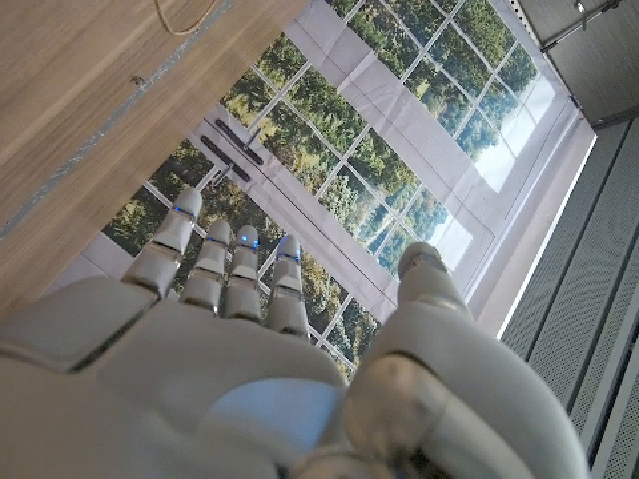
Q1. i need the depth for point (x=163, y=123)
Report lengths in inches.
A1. 17.1 inches.

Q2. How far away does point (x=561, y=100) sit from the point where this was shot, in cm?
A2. 103.8 centimetres.

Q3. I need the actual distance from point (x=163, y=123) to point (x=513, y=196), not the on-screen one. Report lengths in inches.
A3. 36.9 inches.

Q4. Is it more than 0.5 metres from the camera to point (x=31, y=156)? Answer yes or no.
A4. No.

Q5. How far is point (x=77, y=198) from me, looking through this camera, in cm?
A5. 35.0 centimetres.

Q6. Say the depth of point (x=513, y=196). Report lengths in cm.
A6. 93.2 centimetres.

